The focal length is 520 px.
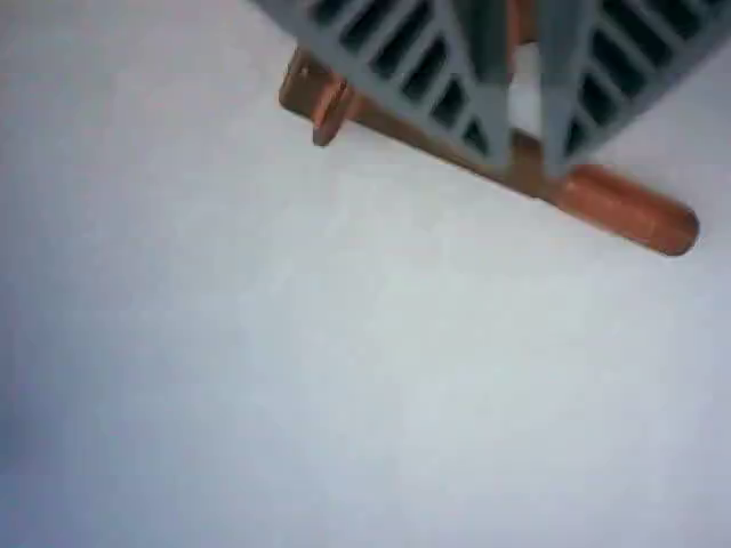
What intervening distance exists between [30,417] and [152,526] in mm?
57

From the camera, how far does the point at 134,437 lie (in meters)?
0.171

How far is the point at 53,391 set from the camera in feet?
0.586

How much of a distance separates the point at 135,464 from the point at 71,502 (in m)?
0.021

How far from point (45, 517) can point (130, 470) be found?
0.028 meters

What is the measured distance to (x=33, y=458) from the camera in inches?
6.62

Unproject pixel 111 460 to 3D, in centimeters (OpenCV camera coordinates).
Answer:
(-7.8, 6.2, 16.8)

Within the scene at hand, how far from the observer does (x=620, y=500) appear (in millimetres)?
166

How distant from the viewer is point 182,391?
17.9 centimetres

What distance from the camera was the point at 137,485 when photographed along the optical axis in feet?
0.539

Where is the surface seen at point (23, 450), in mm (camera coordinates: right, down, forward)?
(-107, 60, 169)

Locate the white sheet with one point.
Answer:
[287,378]

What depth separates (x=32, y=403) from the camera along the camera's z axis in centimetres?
17.7

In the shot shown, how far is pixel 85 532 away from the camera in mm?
158
